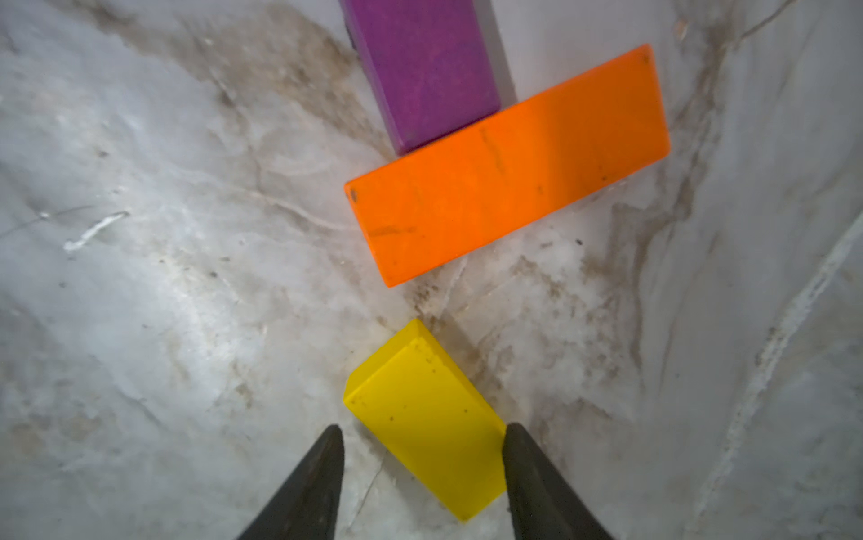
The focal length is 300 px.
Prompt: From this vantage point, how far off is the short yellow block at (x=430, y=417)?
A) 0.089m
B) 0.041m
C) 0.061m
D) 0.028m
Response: A)

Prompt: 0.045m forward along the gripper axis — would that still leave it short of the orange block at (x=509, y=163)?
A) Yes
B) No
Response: B)

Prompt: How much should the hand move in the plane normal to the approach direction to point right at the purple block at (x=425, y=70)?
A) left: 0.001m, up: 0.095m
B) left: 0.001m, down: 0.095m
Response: A)

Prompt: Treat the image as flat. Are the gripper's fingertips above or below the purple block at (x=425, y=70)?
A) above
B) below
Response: B)

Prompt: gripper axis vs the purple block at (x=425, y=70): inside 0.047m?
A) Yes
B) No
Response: B)

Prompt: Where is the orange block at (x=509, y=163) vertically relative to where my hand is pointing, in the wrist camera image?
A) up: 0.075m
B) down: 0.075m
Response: A)

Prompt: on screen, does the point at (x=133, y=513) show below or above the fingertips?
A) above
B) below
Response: B)

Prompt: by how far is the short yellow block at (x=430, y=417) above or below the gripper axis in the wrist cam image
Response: up: 0.011m

